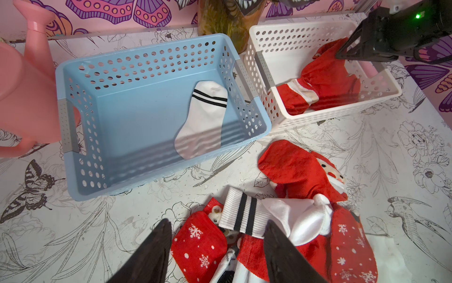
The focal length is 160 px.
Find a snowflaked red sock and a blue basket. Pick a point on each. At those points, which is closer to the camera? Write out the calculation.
Snowflaked red sock: at (198, 245), depth: about 24.4 cm
Blue basket: at (137, 51), depth: about 27.8 cm
Compare the depths: 24.4 < 27.8
Closer: snowflaked red sock
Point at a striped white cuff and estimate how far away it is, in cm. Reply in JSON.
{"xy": [242, 215], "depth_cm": 25.6}
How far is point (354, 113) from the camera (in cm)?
40.4
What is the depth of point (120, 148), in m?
0.30
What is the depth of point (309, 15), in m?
0.54
